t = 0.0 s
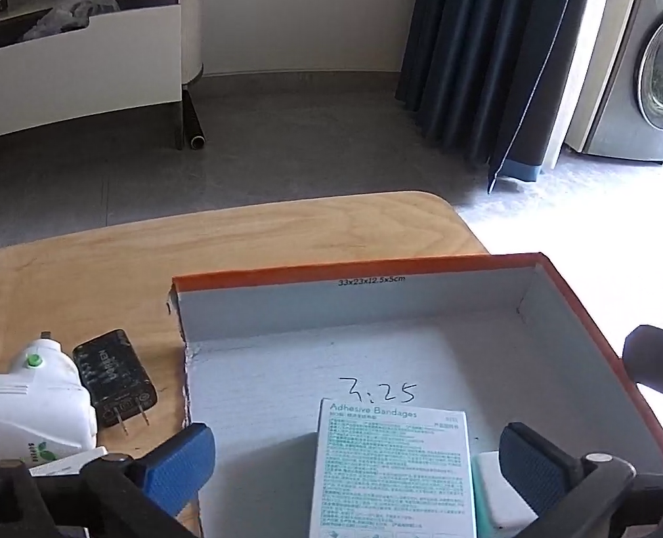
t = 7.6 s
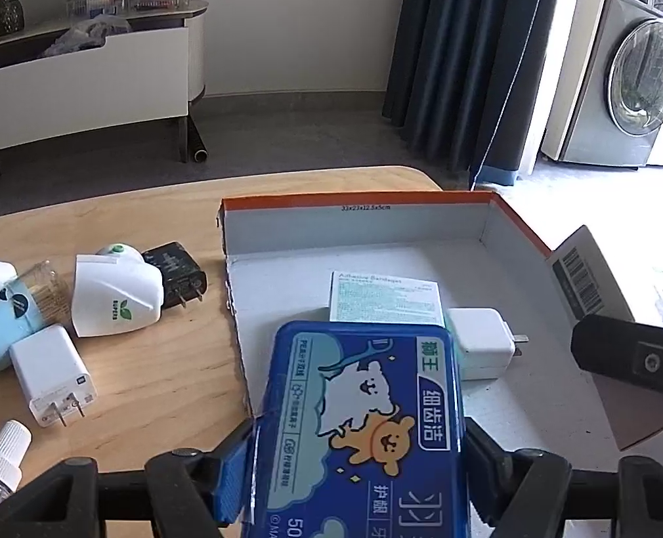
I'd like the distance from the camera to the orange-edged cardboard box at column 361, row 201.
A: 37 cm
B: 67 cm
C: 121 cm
A
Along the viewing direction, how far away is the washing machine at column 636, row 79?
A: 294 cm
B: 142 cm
B
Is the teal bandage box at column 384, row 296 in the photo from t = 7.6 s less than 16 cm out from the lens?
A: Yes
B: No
B
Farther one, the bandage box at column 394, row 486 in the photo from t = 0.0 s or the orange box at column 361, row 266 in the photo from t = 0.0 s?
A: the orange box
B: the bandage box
A
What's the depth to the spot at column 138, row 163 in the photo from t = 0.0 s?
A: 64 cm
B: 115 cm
B
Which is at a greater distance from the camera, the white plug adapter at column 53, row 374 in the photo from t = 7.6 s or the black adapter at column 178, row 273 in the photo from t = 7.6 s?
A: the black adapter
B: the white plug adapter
A
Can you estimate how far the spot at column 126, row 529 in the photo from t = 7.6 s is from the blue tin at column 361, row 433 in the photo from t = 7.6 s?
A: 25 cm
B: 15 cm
B
